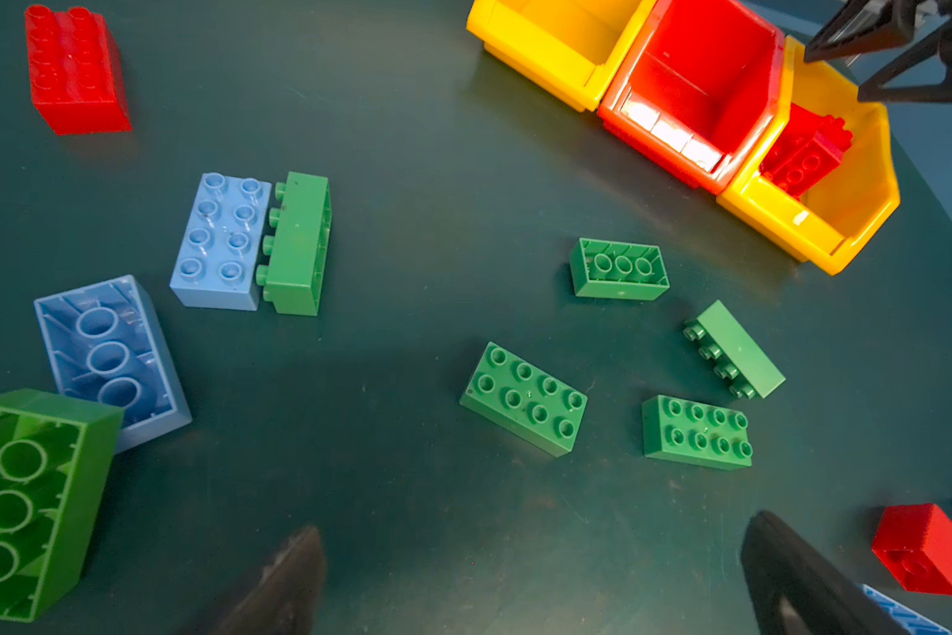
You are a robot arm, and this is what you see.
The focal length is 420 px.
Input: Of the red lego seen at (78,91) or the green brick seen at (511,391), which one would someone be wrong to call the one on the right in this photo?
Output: The red lego
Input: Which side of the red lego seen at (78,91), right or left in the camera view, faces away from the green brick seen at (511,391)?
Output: Left
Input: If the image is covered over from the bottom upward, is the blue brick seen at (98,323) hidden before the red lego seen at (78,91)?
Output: Yes
